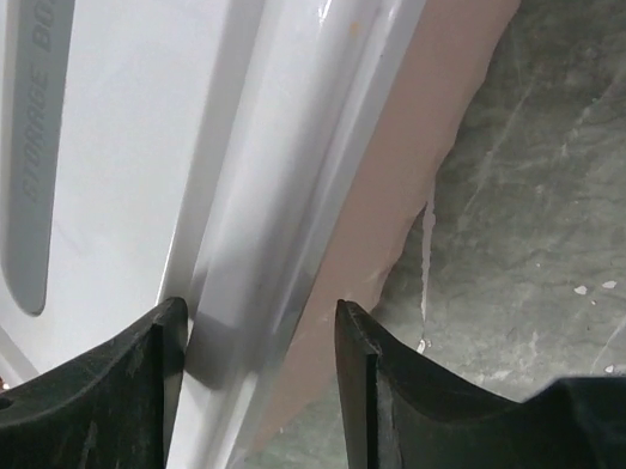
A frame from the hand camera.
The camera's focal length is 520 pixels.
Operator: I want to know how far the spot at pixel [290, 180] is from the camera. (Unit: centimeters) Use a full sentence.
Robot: The depth of the spot at pixel [290, 180] is 11.2 centimeters.
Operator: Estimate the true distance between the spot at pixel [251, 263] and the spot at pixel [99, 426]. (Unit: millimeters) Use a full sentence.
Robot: The spot at pixel [251, 263] and the spot at pixel [99, 426] are 53 millimeters apart.
